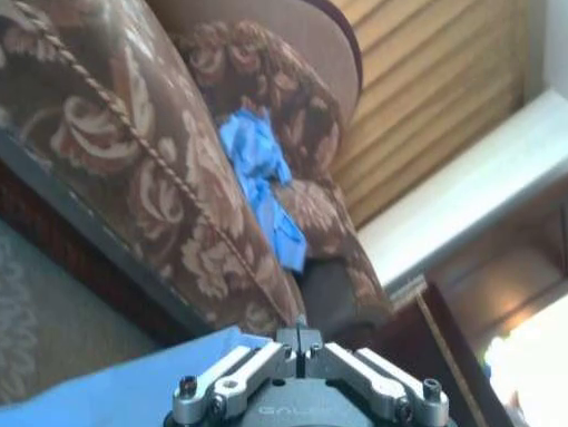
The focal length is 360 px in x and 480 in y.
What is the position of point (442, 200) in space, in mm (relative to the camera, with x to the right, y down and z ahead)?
(1163, -75, 2652)

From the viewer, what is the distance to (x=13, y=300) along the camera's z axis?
0.795 m

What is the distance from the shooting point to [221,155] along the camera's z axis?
1.046 metres

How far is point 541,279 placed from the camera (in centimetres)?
265.8

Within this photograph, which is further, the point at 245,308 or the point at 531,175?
the point at 531,175

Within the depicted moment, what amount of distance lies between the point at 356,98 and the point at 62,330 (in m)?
1.680

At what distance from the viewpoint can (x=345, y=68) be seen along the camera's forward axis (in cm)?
192.4

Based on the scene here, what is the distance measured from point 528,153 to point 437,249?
76.9 cm

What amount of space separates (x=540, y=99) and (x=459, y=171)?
25.71 inches

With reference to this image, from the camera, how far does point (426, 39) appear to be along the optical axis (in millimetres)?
2646

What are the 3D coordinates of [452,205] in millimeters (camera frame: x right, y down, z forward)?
(1204, -43, 2583)

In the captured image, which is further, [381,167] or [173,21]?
[381,167]

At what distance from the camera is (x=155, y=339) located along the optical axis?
106.4cm

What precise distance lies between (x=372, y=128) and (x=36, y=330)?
2.603 m

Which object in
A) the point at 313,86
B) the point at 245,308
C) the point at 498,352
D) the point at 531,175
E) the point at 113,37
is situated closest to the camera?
the point at 113,37

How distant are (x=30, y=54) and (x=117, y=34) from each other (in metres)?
0.157

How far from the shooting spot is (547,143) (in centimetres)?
240.2

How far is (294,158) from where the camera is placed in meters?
1.654

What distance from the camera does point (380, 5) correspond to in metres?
2.432

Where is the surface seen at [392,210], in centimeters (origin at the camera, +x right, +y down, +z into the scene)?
(87.0, -2.2, 289.8)

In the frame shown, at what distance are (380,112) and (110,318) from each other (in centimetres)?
238.0

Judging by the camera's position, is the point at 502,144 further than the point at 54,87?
Yes

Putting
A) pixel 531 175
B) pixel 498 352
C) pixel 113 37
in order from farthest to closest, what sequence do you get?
pixel 498 352, pixel 531 175, pixel 113 37
